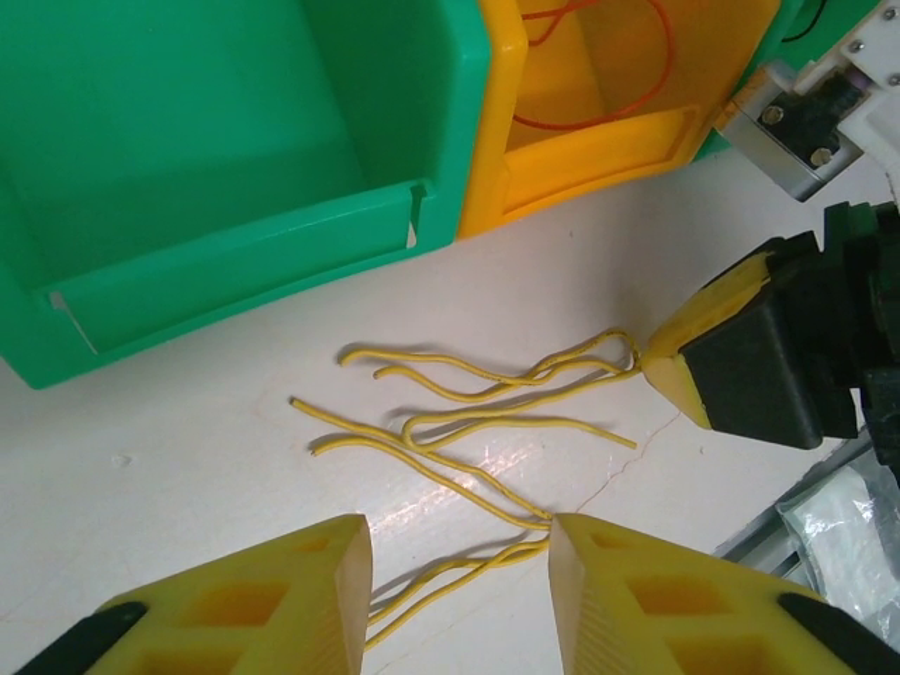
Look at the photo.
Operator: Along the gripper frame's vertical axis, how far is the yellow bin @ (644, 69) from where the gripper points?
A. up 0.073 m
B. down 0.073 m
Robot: A. up 0.073 m
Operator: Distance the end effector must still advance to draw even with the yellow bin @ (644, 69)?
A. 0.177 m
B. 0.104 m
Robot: A. 0.177 m
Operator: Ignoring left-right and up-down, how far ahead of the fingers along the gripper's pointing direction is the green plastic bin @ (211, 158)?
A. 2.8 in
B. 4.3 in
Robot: B. 4.3 in
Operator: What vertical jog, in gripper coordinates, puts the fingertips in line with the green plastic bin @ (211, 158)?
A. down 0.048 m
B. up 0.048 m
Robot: B. up 0.048 m
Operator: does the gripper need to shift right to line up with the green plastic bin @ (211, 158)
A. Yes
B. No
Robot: B. No
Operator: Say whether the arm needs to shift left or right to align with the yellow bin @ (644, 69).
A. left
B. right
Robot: B. right
